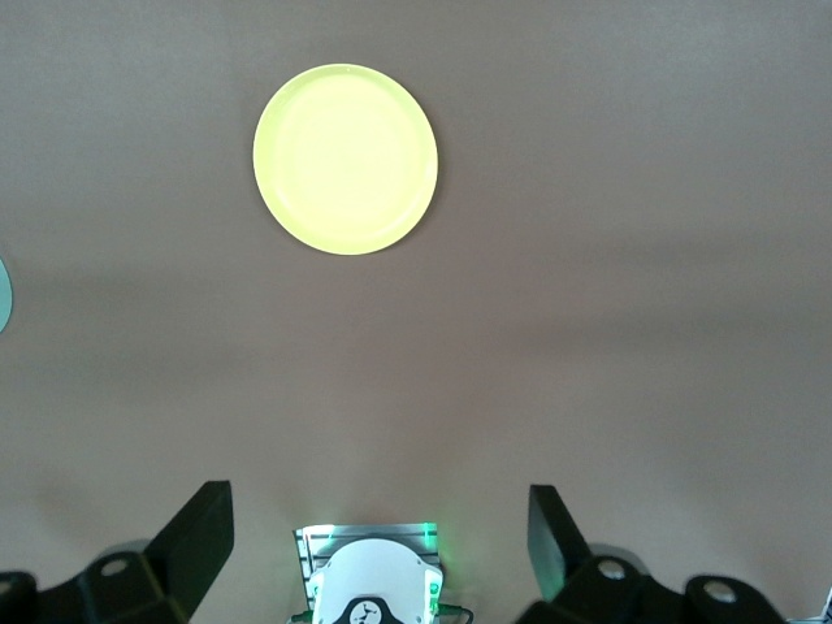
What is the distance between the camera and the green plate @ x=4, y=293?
Roughly 56.6cm
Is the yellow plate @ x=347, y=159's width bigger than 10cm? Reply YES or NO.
YES
